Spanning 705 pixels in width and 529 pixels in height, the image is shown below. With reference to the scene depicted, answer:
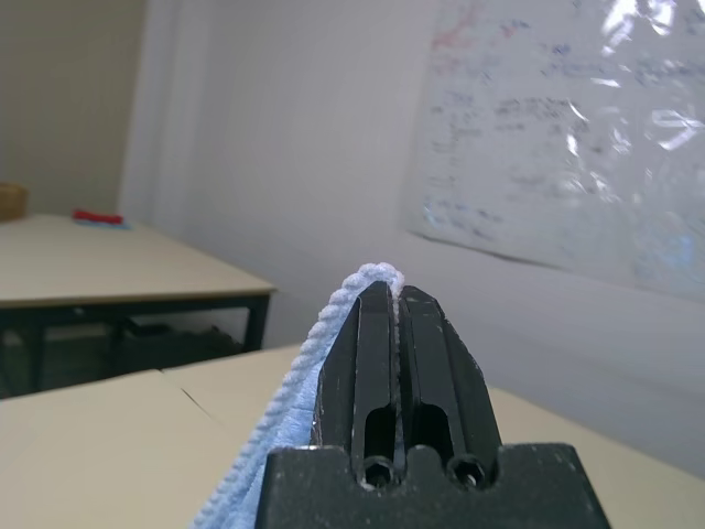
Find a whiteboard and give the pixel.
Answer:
[573,143]

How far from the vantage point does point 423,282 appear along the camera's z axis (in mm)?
1530
